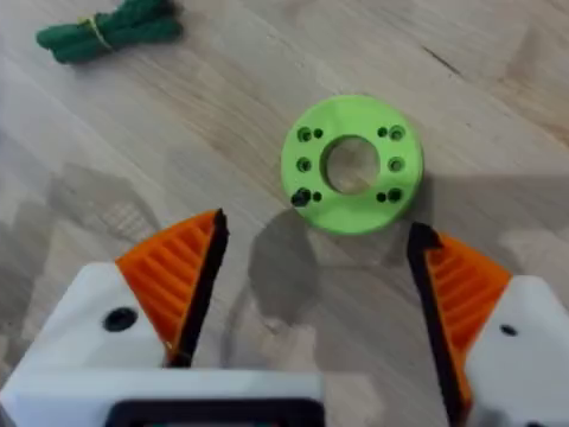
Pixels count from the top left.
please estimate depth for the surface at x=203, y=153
30.8 cm.
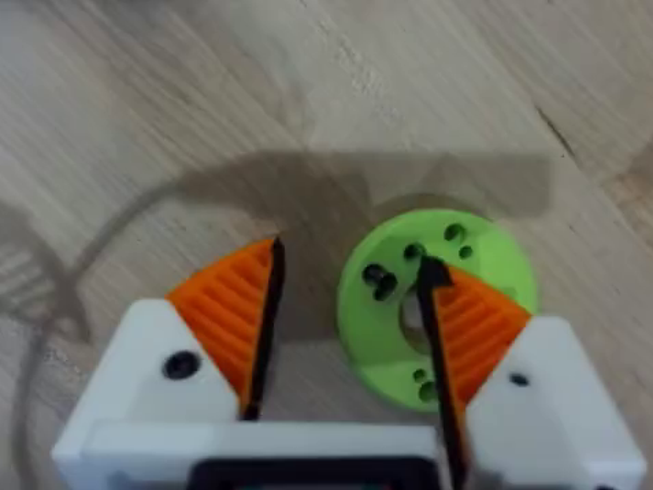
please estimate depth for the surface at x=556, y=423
11.0 cm.
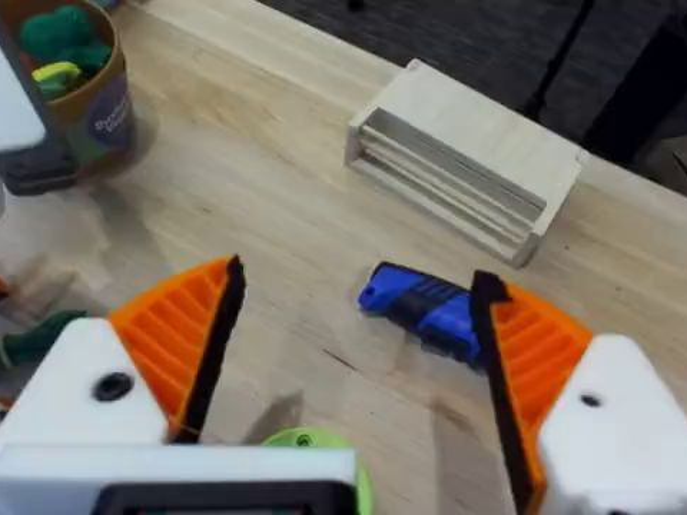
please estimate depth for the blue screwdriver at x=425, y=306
38.5 cm.
